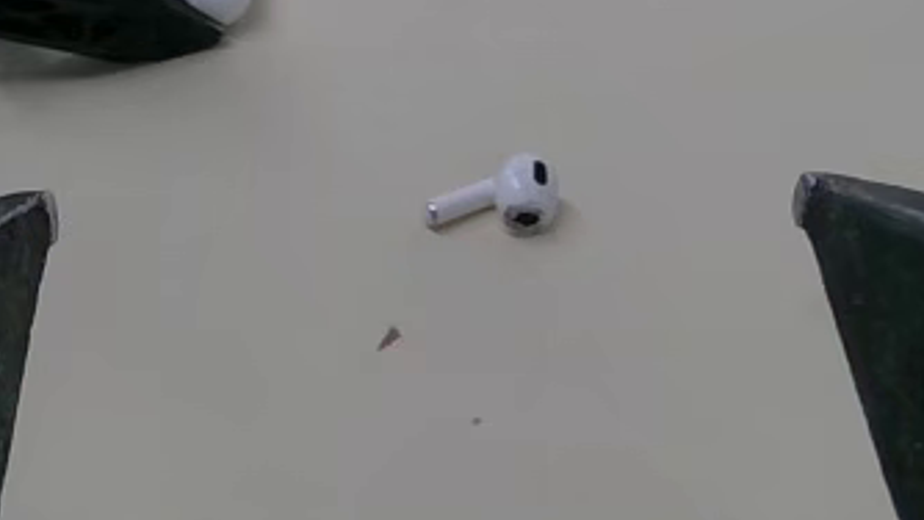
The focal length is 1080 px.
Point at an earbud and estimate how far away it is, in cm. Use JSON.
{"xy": [524, 189], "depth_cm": 24.3}
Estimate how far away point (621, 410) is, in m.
0.209
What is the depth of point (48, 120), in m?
0.311
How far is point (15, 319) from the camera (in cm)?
9.3
